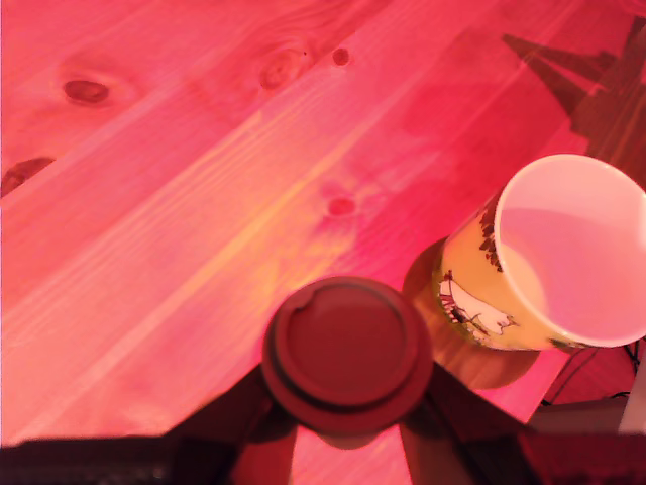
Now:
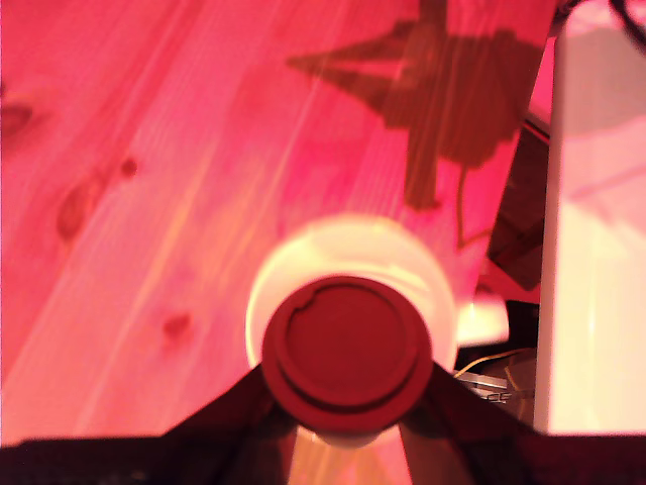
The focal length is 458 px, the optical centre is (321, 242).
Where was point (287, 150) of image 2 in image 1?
[483, 106]
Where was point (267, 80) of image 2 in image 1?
[483, 43]
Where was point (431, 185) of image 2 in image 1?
hidden
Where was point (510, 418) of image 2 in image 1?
on the gripper
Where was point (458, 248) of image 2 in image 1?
hidden
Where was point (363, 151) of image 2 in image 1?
[548, 138]
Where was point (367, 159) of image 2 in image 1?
[549, 146]
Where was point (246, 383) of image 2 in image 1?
on the gripper
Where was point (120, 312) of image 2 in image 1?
[295, 172]
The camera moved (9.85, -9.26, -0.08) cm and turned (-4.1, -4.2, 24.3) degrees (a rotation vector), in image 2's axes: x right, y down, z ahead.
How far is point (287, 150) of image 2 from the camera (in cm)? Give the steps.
Match in image 1: (483, 106)
Lens distortion: small
With the camera's turn undone = (483, 106) rotated by (4.1, 4.2, -24.3) degrees = (444, 1)
Parallax in x = 444 - 287 = 157 px
Pixels from centre = 444 - 321 = 123 px
Depth = (focal length × move right - pixels from centre × move ahead) / parallax = (458 × 9.85 - 123 × (-0.08)) / 157 = (4511.3 - (-9.84)) / 157 = 4521.14 / 157 = 28.8 cm
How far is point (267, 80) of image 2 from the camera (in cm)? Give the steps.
Match in image 1: (483, 43)
Lens distortion: small
With the camera's turn undone = (483, 43) rotated by (4.1, 4.2, -24.3) degrees = (417, -62)
Parallax in x = 417 - 267 = 150 px
Pixels from centre = 417 - 321 = 96 px
Depth = (focal length × move right - pixels from centre × move ahead) / parallax = (458 × 9.85 - 96 × (-0.08)) / 150 = (4511.3 - (-7.68)) / 150 = 4518.98 / 150 = 30.1 cm
